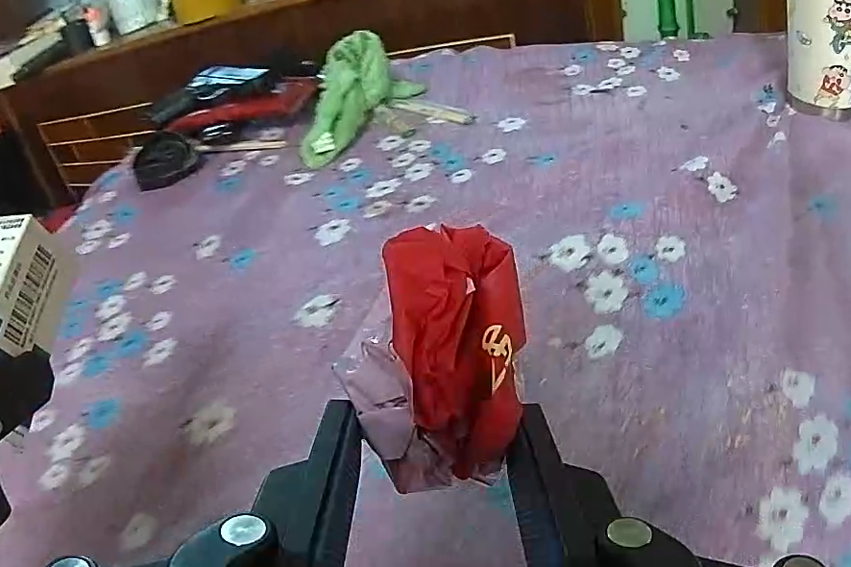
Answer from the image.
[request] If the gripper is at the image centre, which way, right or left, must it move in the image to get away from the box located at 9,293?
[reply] right
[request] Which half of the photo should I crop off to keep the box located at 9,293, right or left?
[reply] right
